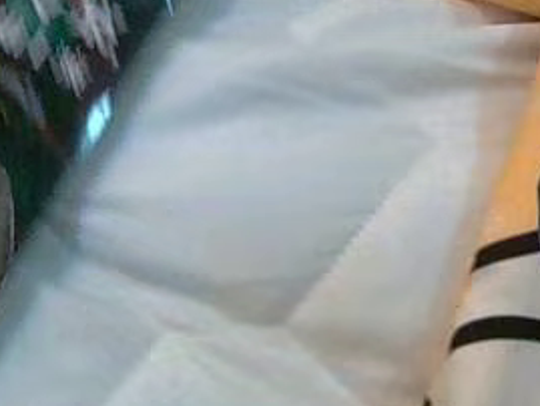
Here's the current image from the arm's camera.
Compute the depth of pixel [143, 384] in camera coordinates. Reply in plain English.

Estimated at 0.243 m.

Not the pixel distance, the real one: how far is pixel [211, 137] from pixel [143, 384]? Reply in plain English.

That's roughly 0.103 m.

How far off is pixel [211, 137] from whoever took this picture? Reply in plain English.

The camera is 0.309 m from pixel [211, 137].

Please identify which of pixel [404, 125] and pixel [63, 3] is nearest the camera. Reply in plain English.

That would be pixel [63, 3].

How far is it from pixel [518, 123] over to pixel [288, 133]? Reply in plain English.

Roughly 0.085 m.

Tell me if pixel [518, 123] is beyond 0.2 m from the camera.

Yes

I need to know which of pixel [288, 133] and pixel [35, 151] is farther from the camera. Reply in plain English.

pixel [288, 133]

